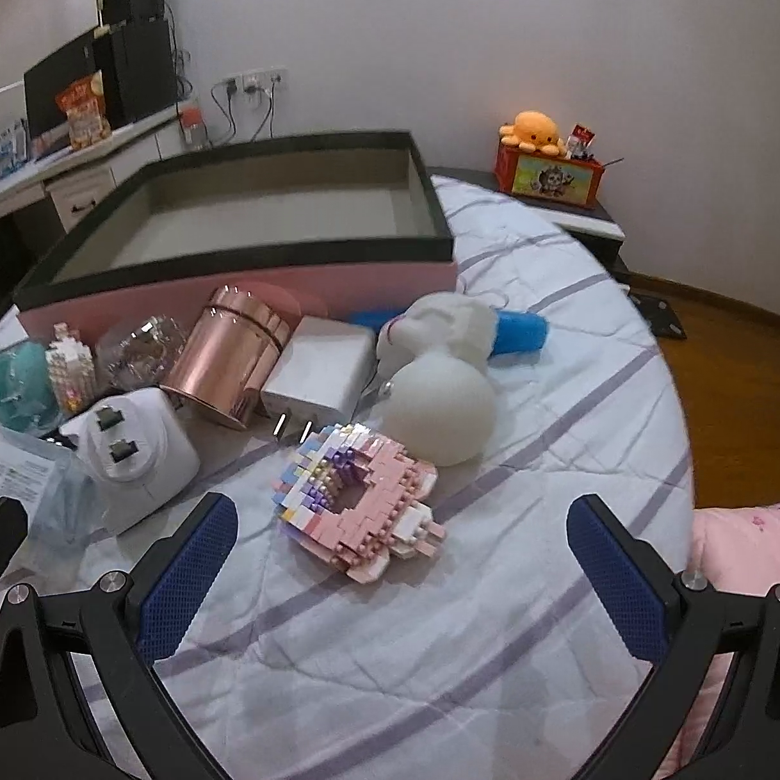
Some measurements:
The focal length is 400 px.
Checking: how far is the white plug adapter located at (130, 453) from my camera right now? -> The camera is 0.113 m from the white plug adapter located at (130, 453).
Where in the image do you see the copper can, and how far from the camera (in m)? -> (231, 354), 0.157 m
